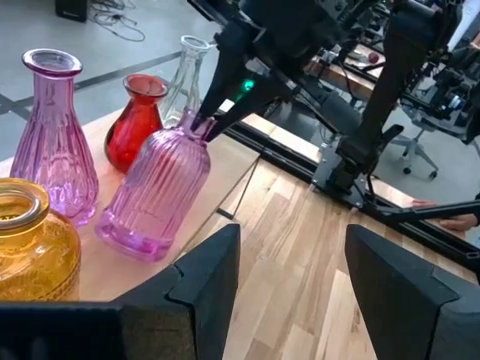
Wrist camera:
With x counting up from the image's left edge, would assigning the tall fluted pink vase at x=147, y=209's x to the yellow vase at x=11, y=240 by mistake give an x that is too large or too small?
a) too small b) too large
b)
By the rule that equal-sized things look smaller with distance, which of two equal-sized objects at these positions would seem smallest, the red vase at x=138, y=123 or the yellow vase at x=11, y=240?
a) the yellow vase b) the red vase
b)
If someone wants to set a spoon beside the red vase at x=138, y=123 on the same side as the gripper, which side, right or left, in the camera's view should they use?
a) right b) left
a)
First claim: the yellow vase at x=11, y=240 is nearer the camera than the red vase at x=138, y=123. Second claim: the red vase at x=138, y=123 is nearer the camera than the yellow vase at x=11, y=240. Which is true, the first claim or the second claim?
a) the second claim b) the first claim
b)
Someone behind the camera has a finger on the tall fluted pink vase at x=147, y=209. Should I tell them to slide it right or left to reach the yellow vase at x=11, y=240?
a) left b) right
a)
